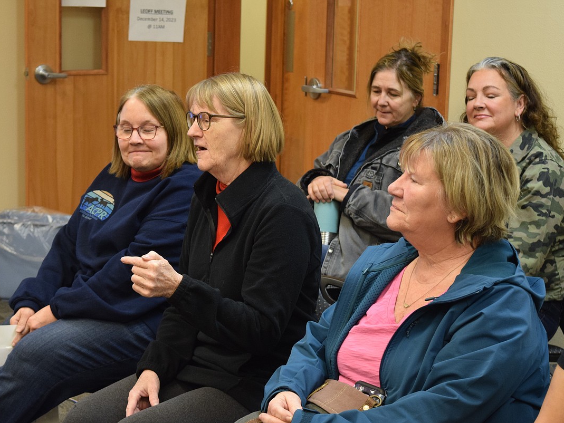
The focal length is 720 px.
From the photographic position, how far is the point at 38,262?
3.89 m

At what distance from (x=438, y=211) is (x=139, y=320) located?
1.04 meters

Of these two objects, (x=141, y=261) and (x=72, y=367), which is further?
(x=72, y=367)

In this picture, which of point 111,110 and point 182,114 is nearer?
point 182,114

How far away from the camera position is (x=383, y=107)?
267 cm

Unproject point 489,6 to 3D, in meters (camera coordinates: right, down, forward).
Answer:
(0.82, -0.82, 2.88)

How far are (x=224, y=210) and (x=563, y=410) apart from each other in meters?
0.91

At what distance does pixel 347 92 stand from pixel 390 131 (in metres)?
1.18

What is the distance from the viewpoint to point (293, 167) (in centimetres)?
452

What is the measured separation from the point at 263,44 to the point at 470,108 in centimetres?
251

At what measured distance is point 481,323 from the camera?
133 cm

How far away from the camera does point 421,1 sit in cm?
320

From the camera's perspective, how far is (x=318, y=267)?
1.84 metres

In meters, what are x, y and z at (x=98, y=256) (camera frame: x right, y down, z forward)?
(-0.57, 0.14, 2.25)

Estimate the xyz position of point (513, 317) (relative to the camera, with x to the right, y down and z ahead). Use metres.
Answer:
(0.42, 0.19, 1.33)

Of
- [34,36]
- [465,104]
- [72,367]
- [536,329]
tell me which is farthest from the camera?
[34,36]

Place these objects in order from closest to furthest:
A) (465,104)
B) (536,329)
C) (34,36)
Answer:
(536,329), (465,104), (34,36)

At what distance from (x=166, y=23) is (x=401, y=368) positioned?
342 cm

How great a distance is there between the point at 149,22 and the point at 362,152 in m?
2.12

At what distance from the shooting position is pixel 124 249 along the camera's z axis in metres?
2.16

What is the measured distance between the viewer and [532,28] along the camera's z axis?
106 inches

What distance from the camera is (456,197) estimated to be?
145 cm

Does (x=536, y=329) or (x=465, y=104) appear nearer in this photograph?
(x=536, y=329)
